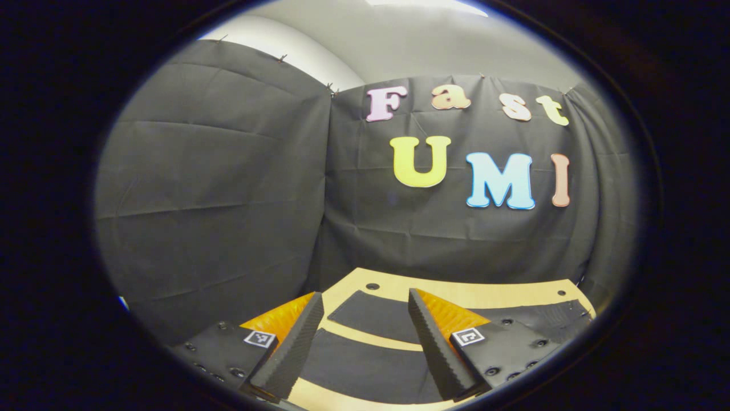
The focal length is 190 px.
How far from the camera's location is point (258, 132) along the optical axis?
33.82 inches

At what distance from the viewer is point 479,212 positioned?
0.880 meters

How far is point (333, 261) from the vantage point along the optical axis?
137.0 centimetres

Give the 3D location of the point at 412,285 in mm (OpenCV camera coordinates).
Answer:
(219, 403, 762)

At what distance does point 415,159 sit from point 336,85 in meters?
1.597

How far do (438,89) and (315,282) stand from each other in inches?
80.42

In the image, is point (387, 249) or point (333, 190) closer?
point (387, 249)

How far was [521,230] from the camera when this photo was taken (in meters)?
0.743

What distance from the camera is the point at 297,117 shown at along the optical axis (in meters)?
1.126

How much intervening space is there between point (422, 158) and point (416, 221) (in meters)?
0.447

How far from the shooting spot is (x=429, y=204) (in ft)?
3.366

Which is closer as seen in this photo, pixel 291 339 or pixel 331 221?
pixel 291 339

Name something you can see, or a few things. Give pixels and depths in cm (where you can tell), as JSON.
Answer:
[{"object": "wooden table", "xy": [456, 292], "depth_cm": 67.4}, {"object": "jeans", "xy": [370, 365]}]

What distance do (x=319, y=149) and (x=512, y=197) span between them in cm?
142.2

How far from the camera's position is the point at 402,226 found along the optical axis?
3.597ft

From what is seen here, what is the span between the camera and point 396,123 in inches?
45.57

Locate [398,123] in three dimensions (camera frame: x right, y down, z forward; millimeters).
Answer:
(237, -693, 1148)
